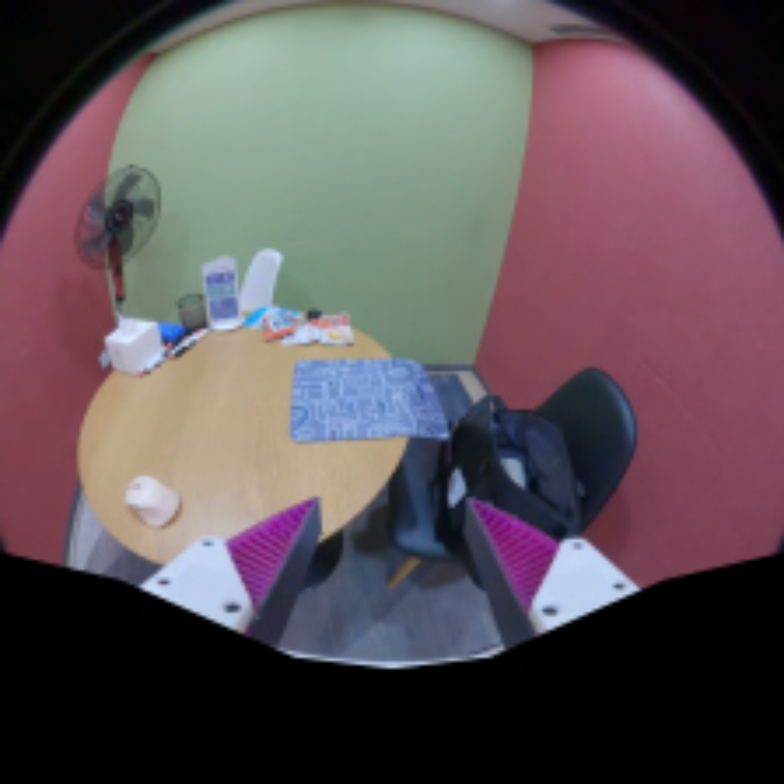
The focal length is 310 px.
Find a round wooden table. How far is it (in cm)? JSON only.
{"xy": [229, 439], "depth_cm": 47.6}
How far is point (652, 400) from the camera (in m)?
0.77
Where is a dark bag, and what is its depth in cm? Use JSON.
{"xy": [533, 456], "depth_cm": 72.9}
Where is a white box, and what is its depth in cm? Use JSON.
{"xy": [134, 344], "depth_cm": 52.7}
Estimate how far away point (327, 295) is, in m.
1.58
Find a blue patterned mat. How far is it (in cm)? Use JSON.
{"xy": [372, 400], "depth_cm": 60.5}
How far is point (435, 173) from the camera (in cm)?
124.9
